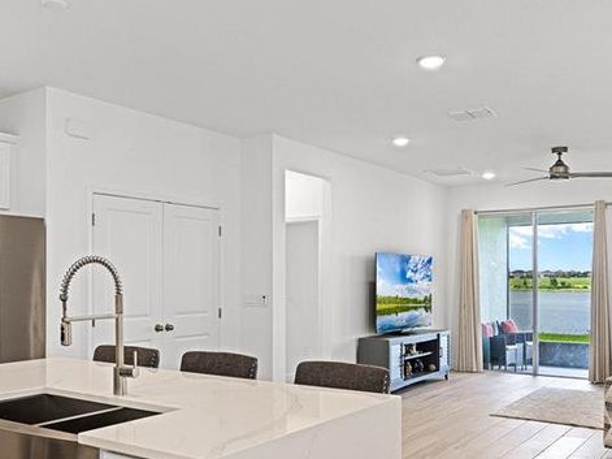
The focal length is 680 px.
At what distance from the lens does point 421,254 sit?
9453 millimetres

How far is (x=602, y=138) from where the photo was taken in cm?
676

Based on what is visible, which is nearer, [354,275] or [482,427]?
[482,427]

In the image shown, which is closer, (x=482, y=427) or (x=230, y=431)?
(x=230, y=431)

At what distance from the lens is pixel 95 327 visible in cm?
508

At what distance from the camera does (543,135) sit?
21.7ft

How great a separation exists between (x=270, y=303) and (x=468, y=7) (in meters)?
3.50

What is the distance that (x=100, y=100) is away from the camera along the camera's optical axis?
5249mm

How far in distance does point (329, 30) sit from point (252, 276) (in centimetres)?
311

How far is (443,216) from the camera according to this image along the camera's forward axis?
10.2 metres

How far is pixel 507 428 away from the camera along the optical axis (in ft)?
19.9

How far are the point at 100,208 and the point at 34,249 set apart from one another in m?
0.69

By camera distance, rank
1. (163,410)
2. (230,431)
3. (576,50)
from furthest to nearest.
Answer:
(576,50) > (163,410) > (230,431)

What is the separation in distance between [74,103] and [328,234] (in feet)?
10.5

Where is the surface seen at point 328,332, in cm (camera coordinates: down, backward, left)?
(112, -737, -23)

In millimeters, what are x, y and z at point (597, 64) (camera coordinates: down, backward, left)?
(-1029, -4488, -1826)

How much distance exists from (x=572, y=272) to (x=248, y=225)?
16.6 feet

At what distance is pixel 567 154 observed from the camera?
7.62 meters

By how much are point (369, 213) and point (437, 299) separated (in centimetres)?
230

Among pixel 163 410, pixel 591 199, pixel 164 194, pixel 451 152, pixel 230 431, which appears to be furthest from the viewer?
pixel 591 199

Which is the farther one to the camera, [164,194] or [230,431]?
[164,194]

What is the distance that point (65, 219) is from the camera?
194 inches

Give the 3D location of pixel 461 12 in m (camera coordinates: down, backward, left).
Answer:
(-1.09, -3.61, -0.79)
